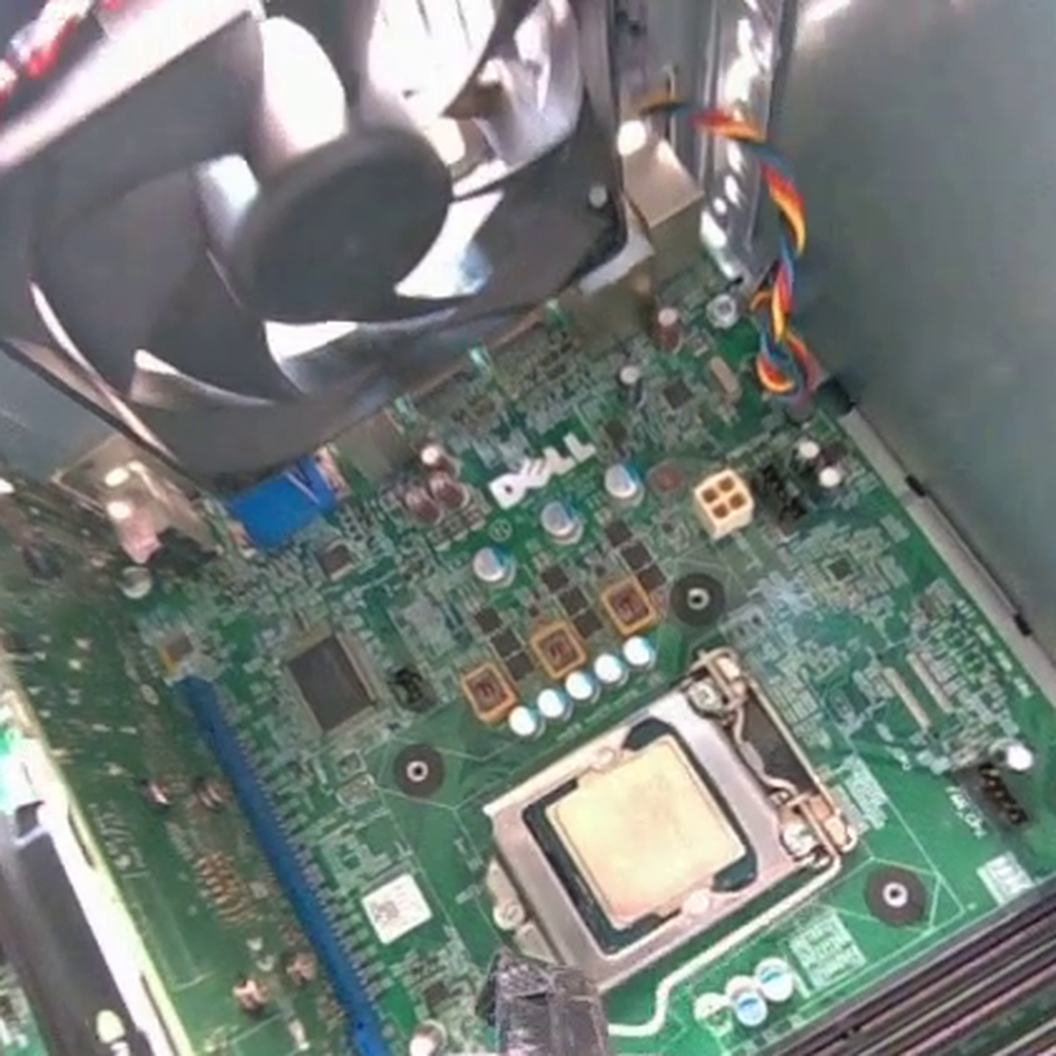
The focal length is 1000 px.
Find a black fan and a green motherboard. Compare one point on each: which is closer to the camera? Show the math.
Black fan: at (353, 212), depth ≈ 14.7 cm
Green motherboard: at (438, 639), depth ≈ 24.2 cm
Depths: 14.7 < 24.2
Closer: black fan
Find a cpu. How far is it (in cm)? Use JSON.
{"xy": [654, 830], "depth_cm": 21.8}
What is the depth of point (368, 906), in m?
0.232
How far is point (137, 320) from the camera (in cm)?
15.3
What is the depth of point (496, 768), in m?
0.234
